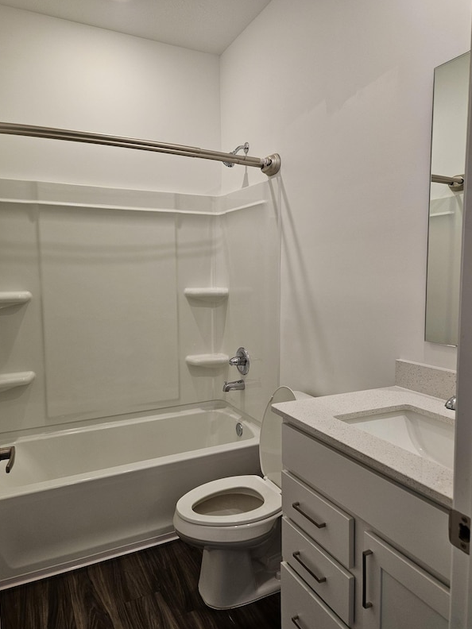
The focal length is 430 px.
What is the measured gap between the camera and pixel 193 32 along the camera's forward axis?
8.75 ft

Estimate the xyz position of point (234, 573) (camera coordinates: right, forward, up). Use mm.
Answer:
(-8, 1761, -1070)

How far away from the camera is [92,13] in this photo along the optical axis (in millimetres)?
2475

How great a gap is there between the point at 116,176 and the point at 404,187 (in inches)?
72.3

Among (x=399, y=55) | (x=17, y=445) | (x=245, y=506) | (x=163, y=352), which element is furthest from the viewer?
(x=163, y=352)

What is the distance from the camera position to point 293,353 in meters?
2.31

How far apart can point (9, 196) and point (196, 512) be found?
1972mm

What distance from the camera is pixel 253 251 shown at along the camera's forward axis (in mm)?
2613

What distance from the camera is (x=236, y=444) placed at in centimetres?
232

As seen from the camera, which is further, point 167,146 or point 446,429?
point 167,146

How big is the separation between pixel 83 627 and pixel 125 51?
3043 millimetres

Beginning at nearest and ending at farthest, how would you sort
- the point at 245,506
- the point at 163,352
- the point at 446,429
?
the point at 446,429 → the point at 245,506 → the point at 163,352

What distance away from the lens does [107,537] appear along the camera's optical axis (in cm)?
209

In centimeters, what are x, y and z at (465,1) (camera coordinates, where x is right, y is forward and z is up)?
(70, 133, 96)

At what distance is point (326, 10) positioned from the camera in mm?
1947

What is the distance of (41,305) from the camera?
100 inches

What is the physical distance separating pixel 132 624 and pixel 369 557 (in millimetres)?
1156

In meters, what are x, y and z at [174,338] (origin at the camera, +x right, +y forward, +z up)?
(-0.42, 2.93, -0.17)

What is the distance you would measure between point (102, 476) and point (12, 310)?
111 cm

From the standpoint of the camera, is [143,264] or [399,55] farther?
[143,264]

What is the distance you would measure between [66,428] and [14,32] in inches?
90.1

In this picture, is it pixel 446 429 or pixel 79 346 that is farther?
pixel 79 346

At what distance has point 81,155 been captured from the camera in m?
2.64
